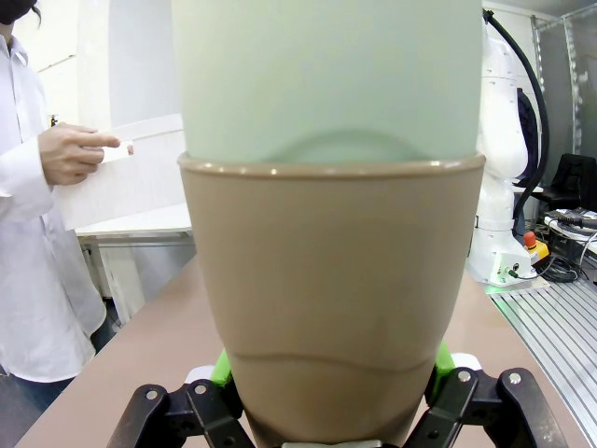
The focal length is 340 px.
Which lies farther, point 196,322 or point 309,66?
point 196,322

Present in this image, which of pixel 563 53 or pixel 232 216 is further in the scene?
pixel 563 53

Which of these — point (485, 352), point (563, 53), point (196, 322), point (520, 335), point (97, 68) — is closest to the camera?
point (485, 352)

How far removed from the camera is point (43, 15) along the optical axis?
1.751 meters

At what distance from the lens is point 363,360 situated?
7.6 cm

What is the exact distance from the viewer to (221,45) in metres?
0.056

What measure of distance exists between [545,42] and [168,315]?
16.150ft

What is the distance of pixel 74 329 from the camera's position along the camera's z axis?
50.7 cm

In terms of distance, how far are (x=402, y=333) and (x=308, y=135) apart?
49mm

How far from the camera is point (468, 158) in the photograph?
6.4 centimetres

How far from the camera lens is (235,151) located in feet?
0.206

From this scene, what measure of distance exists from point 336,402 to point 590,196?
3.117 meters

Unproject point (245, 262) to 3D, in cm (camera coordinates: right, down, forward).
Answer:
(-1.1, 0.7, 6.9)

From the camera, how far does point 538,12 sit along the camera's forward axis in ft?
9.703

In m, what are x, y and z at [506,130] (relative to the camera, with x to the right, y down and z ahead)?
(0.495, -0.237, 0.679)

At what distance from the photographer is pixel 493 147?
0.706 metres

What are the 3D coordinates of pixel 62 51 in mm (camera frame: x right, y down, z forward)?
(-1861, -1400, 1933)

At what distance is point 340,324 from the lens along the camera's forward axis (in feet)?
0.232

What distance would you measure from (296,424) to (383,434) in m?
0.029

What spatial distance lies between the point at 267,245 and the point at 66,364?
0.616 metres

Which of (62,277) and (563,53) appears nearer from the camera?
(62,277)

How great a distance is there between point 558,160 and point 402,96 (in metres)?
4.546

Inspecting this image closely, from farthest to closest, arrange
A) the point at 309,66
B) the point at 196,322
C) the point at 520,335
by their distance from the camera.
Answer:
the point at 520,335 > the point at 196,322 > the point at 309,66
